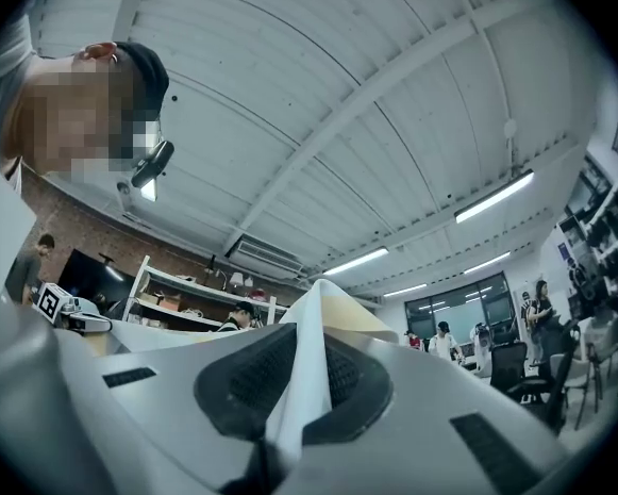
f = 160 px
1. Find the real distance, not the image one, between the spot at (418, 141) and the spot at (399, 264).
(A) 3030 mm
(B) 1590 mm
A
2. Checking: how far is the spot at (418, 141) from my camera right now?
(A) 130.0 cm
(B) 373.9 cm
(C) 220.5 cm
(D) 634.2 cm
A
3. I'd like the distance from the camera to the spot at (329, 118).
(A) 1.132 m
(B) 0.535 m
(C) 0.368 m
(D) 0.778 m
A
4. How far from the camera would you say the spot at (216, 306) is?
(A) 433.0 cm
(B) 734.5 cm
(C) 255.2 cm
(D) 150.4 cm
C
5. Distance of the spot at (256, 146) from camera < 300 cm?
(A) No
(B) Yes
B
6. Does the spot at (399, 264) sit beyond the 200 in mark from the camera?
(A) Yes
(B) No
B
